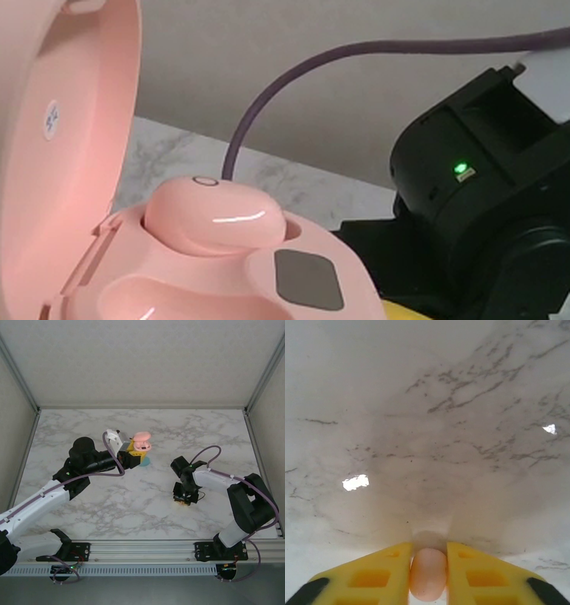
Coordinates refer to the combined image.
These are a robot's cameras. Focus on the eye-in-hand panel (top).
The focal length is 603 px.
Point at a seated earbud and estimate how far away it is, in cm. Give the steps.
Position in the image: (213, 216)
Edges: (145, 216), (284, 216)
Size in the image = 284 - 145 = 139 px
Real size ≈ 2.1 cm
Depth = focal length * real size / size in the image = 603 * 2.1 / 139 = 9.1 cm
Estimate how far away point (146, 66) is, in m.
0.836
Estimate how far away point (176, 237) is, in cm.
8.3
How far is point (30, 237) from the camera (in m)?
0.076
